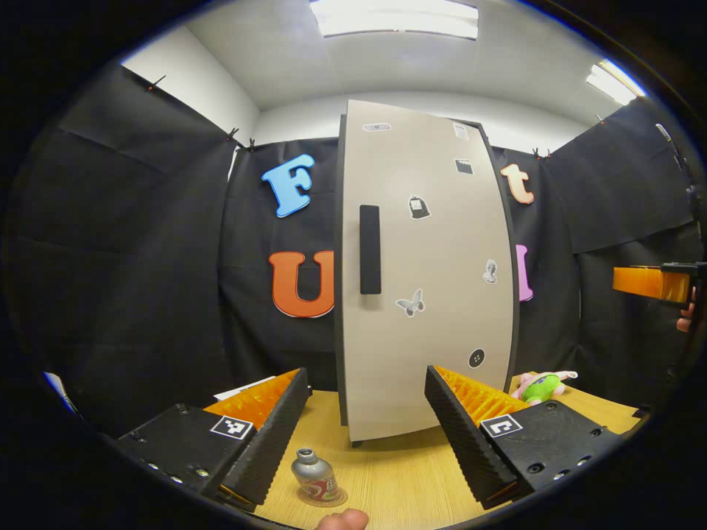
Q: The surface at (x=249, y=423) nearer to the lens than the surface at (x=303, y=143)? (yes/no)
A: yes
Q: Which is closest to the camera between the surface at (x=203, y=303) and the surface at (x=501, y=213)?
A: the surface at (x=501, y=213)
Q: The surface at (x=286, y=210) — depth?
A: 0.976 meters
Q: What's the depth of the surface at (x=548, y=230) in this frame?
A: 0.895 meters
